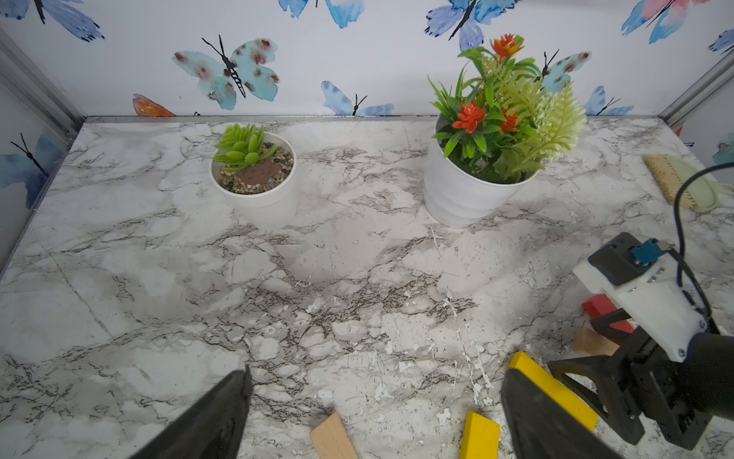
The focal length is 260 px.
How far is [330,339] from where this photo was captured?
29.5 cm

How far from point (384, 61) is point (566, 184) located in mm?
366

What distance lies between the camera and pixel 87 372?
0.847ft

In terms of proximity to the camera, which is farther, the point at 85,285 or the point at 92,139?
the point at 92,139

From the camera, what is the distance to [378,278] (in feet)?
1.094

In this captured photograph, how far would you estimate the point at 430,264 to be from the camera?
34.9cm

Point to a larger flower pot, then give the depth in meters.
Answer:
[468, 190], 0.288 meters

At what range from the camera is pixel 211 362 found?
0.895 feet

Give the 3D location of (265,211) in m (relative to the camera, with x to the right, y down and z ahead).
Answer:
(-0.125, -0.025, 0.306)

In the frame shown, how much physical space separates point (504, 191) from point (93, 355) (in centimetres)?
46.0

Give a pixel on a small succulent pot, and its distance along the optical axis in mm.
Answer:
(254, 171), 285 mm

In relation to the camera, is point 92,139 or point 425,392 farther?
point 92,139

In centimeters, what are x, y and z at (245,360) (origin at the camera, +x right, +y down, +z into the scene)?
(-13.4, 12.7, 27.7)

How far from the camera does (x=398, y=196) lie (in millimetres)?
395

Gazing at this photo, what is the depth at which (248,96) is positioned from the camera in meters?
0.439

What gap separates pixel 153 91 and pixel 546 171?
0.667 metres

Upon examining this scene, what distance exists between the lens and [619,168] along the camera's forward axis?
475mm

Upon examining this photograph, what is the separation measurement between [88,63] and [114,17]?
0.290 feet
